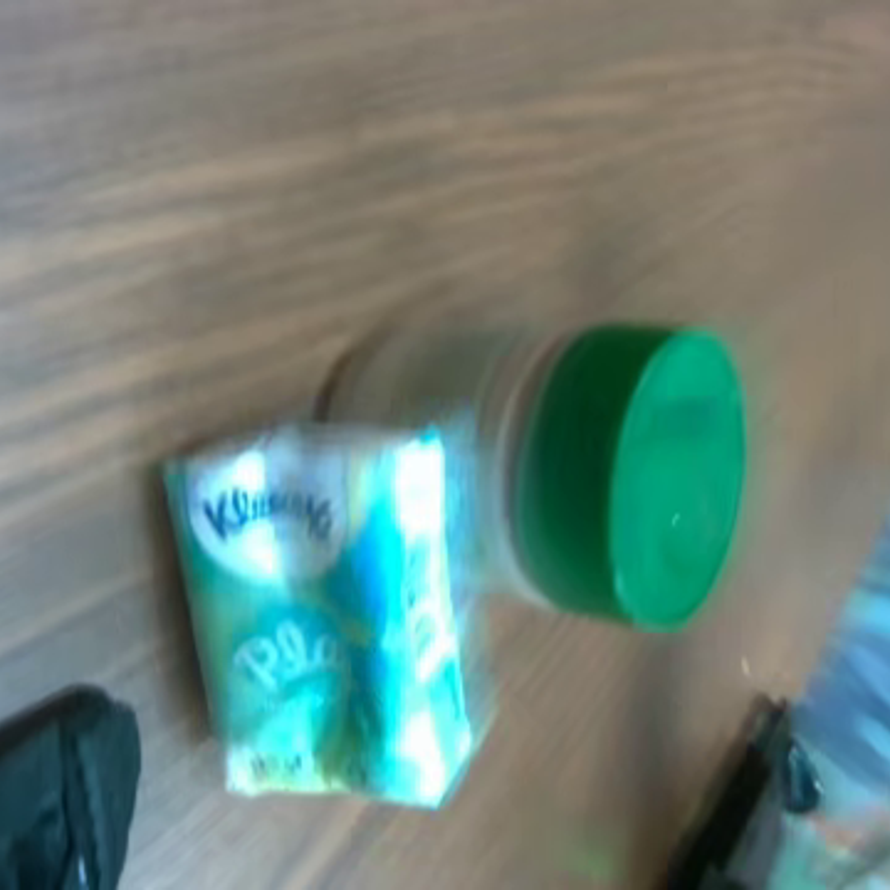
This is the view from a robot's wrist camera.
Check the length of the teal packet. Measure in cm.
about 7.6 centimeters
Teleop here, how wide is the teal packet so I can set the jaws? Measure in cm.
about 5.3 centimeters
